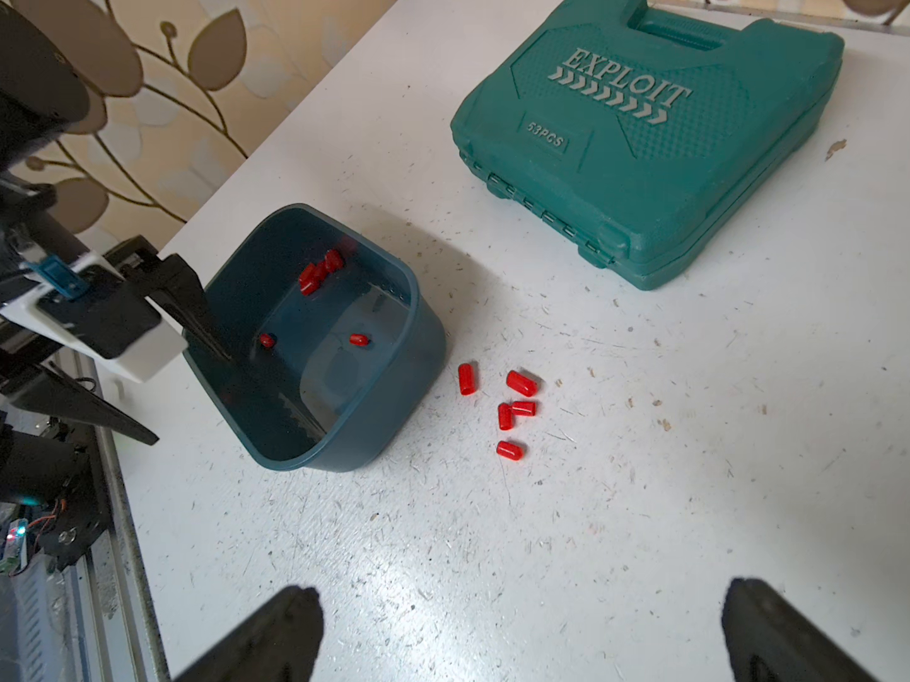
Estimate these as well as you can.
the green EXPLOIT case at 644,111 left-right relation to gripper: right
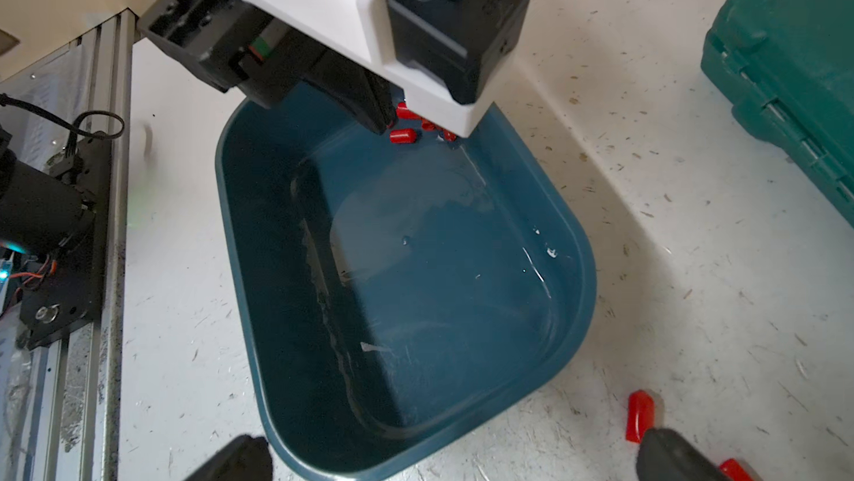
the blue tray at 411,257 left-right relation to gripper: left
